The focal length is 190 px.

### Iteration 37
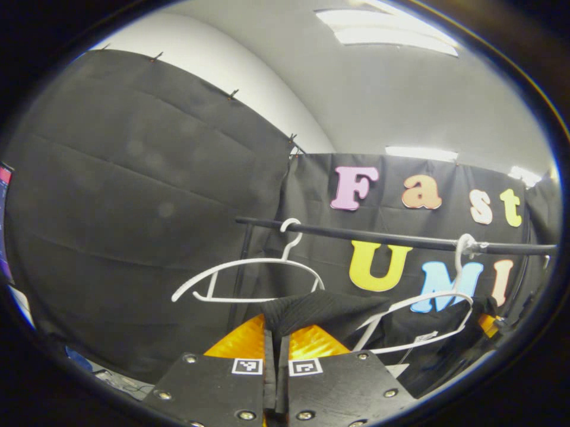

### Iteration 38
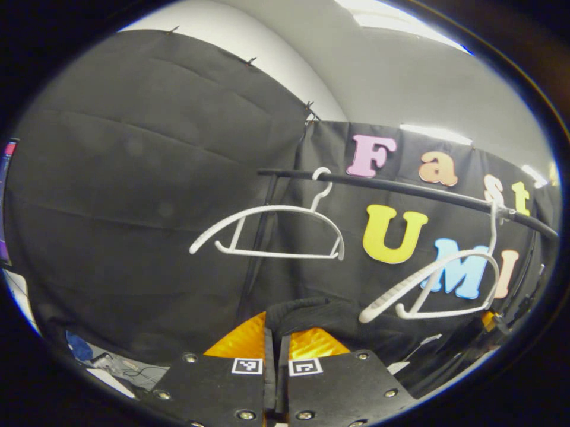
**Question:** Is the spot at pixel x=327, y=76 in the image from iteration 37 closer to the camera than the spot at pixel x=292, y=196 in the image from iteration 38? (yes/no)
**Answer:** No

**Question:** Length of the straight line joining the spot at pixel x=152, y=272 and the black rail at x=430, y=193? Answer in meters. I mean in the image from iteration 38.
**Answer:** 0.932

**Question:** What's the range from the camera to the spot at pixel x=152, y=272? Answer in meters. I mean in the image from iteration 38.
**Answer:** 0.620

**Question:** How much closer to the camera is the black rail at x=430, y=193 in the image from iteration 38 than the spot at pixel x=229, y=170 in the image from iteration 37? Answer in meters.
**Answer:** 0.775

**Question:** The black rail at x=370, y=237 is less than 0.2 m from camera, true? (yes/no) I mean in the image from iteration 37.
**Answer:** No

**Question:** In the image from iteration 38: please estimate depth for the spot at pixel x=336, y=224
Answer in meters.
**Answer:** 1.018

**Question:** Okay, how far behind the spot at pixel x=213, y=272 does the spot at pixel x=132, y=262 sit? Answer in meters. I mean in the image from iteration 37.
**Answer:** 0.294

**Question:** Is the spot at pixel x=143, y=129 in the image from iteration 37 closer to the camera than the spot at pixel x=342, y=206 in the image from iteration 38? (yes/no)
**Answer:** Yes

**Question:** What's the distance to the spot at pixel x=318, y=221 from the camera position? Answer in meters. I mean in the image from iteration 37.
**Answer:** 1.167

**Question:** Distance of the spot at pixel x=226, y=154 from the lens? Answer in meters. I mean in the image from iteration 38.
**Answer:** 0.848

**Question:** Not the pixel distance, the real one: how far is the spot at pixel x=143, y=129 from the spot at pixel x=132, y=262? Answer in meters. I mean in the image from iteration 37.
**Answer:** 0.653

